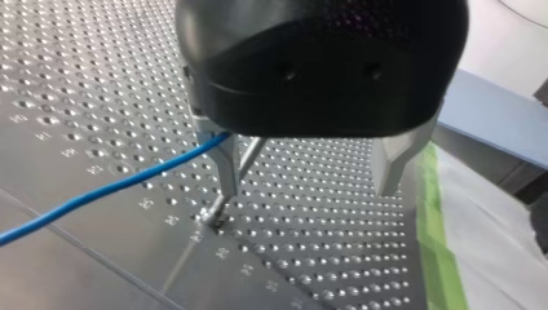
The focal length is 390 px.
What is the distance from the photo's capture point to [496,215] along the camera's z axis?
2.262 ft

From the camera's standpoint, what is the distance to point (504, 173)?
1.266m

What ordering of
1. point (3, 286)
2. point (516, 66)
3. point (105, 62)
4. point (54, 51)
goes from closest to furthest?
point (3, 286) < point (54, 51) < point (105, 62) < point (516, 66)

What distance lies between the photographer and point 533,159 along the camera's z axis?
31.59 inches

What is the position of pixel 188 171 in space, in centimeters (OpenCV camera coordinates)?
(-7.2, 0.3, 31.1)

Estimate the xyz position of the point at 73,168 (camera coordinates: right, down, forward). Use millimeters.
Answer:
(-131, 1, 252)

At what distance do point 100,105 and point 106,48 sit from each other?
106 millimetres

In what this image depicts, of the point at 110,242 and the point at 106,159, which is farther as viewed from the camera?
the point at 106,159

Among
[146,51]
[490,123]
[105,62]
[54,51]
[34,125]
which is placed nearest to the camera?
[34,125]

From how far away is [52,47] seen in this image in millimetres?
344

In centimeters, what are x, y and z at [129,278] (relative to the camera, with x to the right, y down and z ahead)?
(-8.1, 6.0, 21.4)

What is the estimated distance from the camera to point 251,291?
250 millimetres

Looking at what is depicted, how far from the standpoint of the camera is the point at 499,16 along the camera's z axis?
3.861ft

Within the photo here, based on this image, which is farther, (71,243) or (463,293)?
(463,293)

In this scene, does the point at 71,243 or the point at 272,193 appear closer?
the point at 71,243

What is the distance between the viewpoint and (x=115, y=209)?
24.5cm

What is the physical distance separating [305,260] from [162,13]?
1.379 feet

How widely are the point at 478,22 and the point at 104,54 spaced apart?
1.165m

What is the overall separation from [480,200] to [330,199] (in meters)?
0.421

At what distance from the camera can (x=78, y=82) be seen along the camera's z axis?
325mm

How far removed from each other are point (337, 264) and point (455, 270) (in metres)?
0.174

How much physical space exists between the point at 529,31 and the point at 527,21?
3.2cm

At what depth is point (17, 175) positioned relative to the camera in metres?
0.227
